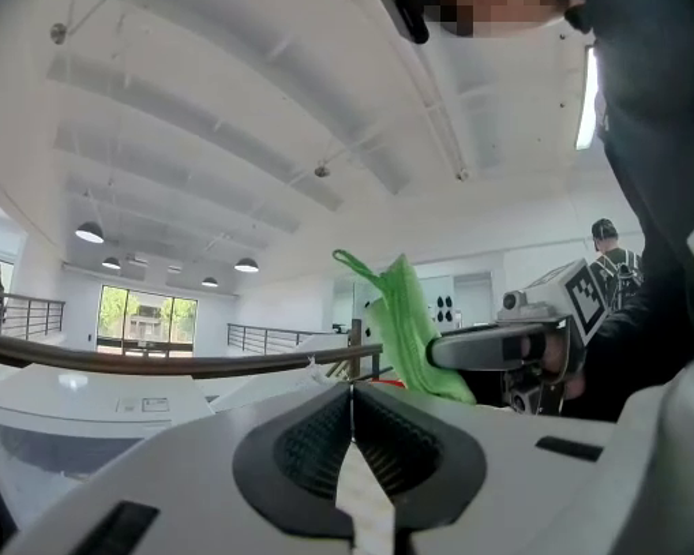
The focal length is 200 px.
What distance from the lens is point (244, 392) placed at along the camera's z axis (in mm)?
1863

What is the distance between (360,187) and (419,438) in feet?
12.918

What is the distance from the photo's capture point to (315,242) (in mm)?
4532

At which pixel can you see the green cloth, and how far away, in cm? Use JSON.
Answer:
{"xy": [411, 327], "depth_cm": 15.7}

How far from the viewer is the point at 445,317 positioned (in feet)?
13.399

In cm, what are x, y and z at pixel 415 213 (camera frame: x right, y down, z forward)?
(114.5, -108.7, 330.4)

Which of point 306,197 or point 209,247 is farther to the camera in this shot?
point 209,247

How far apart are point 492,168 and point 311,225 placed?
374.6 cm

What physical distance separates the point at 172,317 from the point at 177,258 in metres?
1.809

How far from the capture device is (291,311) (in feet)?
16.128

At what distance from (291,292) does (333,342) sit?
2048 millimetres

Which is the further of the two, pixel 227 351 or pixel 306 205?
pixel 227 351

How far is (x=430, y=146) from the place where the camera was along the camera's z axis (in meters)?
2.524

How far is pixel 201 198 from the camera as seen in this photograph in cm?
341.2

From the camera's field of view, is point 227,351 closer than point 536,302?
No

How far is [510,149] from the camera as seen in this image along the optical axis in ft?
7.154

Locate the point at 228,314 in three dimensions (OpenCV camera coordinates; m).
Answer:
(-3.826, 1.174, 6.073)

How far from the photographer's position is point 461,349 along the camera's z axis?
143 millimetres
